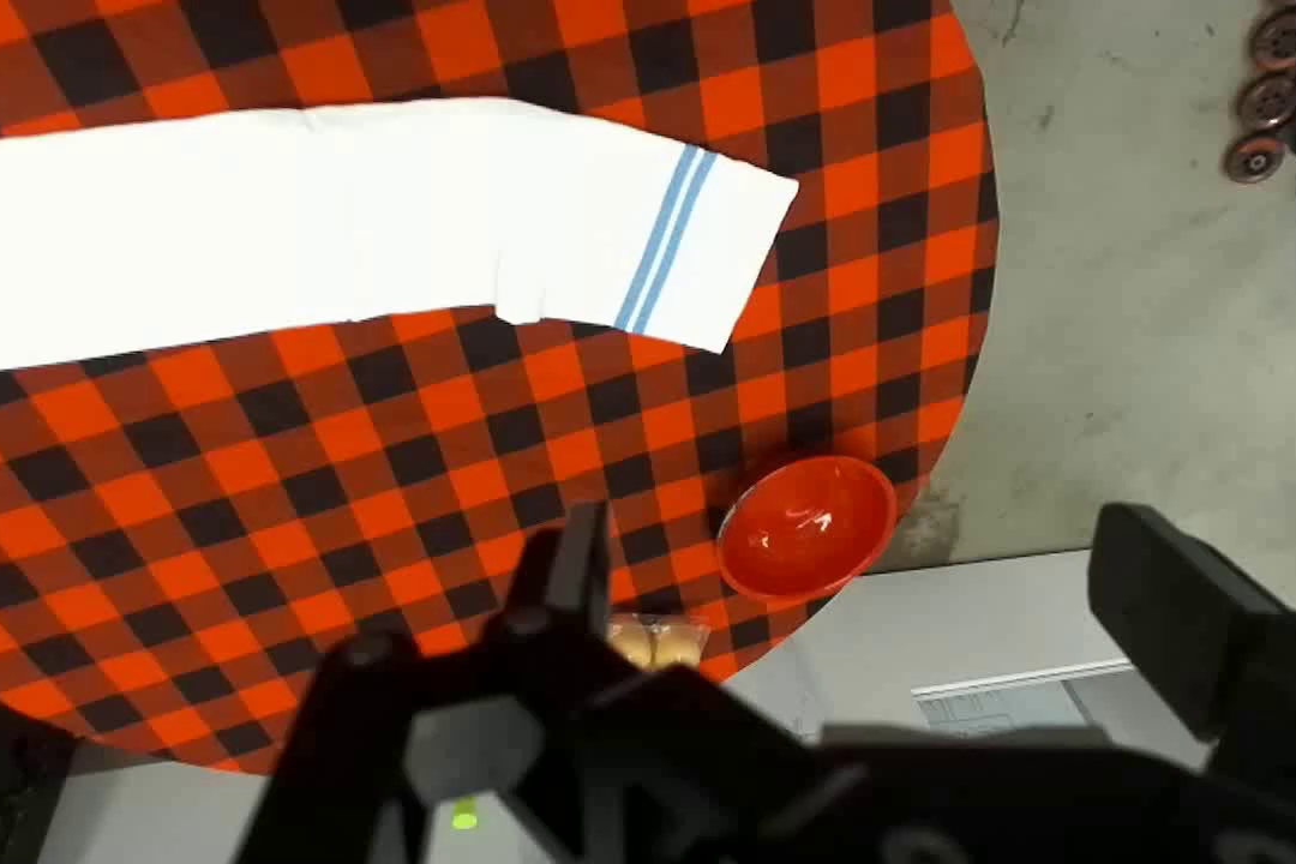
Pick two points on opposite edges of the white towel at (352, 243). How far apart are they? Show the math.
Actual size ~ 13.7 cm
Opposite edges: (348, 107), (355, 320)
Size in the image = sqrt((355 - 348)**2 + (320 - 107)**2) = 213 px
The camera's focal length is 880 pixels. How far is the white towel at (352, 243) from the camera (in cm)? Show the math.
Depth = focal length * actual size / size in the image = 880 * 13.7 / 213 = 56.6 cm
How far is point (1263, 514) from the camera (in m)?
2.324
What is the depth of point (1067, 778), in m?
0.092
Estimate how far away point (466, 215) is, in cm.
57.7
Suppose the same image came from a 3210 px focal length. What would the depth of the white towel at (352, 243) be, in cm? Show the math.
Depth = focal length * actual size / size in the image = 3210 * 13.7 / 213 = 206.5 cm
